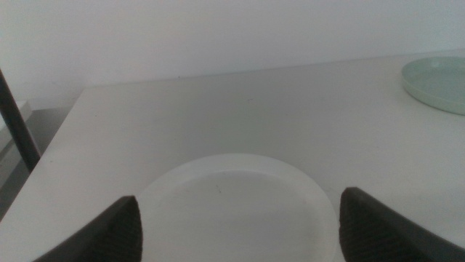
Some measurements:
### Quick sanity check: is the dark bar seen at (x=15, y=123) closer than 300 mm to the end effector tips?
nope

